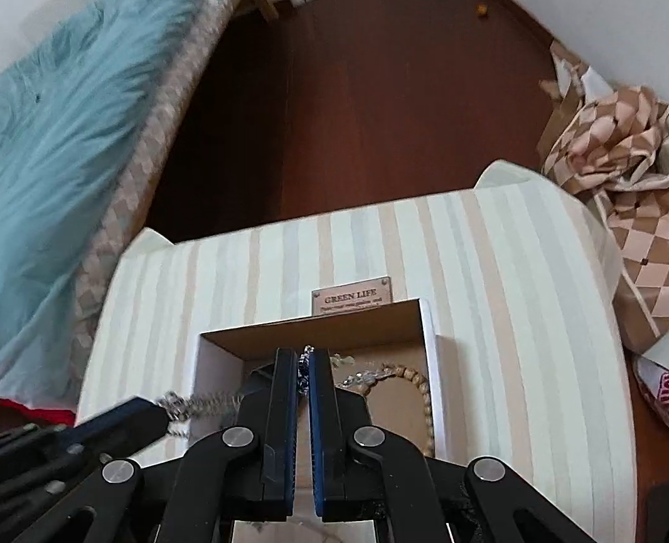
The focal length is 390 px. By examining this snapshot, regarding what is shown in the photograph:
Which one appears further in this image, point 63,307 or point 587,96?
point 587,96

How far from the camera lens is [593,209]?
0.56m

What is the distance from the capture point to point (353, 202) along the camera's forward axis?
1.02 metres

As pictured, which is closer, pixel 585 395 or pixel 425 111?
pixel 585 395

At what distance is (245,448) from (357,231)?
32.0 cm

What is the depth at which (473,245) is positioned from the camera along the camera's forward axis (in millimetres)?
334

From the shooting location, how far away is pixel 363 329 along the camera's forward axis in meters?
0.29

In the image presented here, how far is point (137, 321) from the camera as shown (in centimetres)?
42.6

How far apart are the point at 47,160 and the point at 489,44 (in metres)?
1.42

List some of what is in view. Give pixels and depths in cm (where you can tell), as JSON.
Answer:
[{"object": "beige bead bracelet", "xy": [420, 387]}, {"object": "striped cloth-covered table", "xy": [511, 261], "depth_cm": 31.4}, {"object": "open cardboard box", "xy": [236, 336], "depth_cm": 29.8}, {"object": "small label plate", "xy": [352, 298]}, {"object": "teal blanket", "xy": [66, 155], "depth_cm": 51.5}]

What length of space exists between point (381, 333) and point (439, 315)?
0.181 ft

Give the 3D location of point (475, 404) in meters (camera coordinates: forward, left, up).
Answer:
(0.269, -0.108, -0.101)

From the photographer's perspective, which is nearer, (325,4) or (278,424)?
(278,424)

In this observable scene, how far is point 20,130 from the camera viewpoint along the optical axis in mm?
1001

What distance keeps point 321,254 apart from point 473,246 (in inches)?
5.81

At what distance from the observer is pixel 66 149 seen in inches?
20.58

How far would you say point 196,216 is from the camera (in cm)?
119.7

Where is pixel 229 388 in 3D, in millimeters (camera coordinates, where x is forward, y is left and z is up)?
(314, 89, -101)
